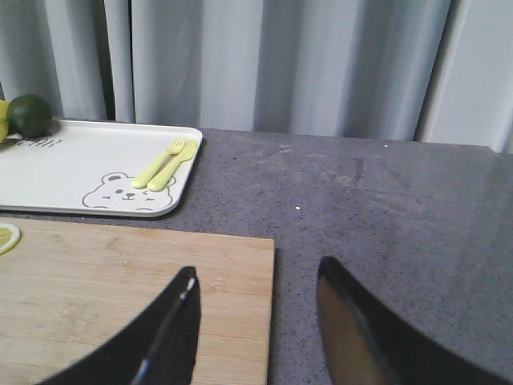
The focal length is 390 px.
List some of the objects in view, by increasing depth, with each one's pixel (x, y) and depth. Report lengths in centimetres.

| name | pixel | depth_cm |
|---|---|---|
| wooden cutting board | [66, 289] | 36.8 |
| yellow fork | [140, 181] | 54.7 |
| yellow knife | [161, 180] | 55.5 |
| white tray | [80, 167] | 58.6 |
| gray curtain | [353, 68] | 68.6 |

